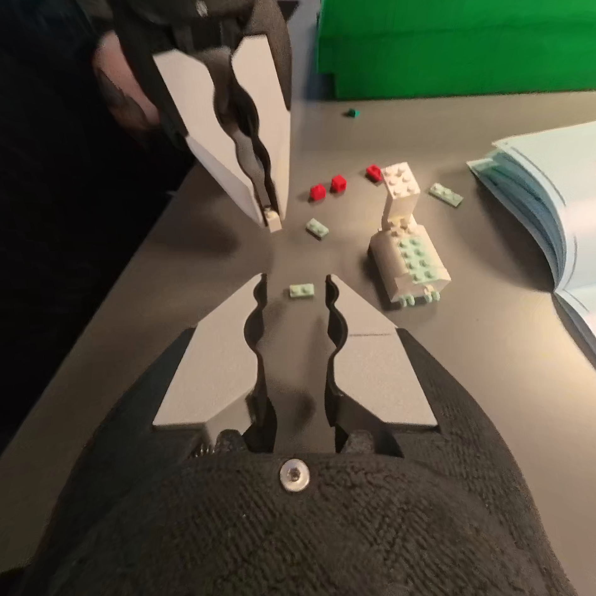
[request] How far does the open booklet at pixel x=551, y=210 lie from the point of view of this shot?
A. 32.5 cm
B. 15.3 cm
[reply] B. 15.3 cm
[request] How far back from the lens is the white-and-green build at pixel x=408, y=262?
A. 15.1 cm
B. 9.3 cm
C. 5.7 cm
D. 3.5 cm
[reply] A. 15.1 cm
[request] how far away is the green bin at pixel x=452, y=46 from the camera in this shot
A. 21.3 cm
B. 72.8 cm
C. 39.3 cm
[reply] A. 21.3 cm
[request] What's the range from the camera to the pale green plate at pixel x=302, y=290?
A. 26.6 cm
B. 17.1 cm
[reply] B. 17.1 cm
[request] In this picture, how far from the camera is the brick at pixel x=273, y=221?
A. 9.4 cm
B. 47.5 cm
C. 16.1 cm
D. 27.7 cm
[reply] C. 16.1 cm
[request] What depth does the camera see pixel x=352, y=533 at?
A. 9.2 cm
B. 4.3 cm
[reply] B. 4.3 cm
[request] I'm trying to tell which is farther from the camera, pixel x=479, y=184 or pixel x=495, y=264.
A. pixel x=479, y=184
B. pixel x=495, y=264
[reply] A. pixel x=479, y=184
